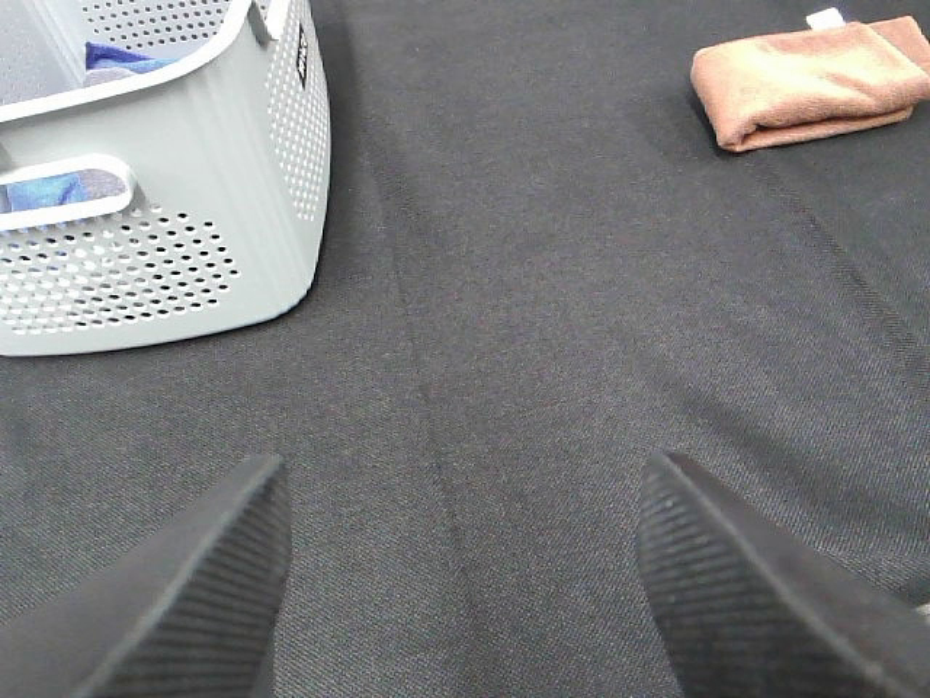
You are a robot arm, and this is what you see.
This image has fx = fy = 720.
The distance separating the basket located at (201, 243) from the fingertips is 11.2 inches.
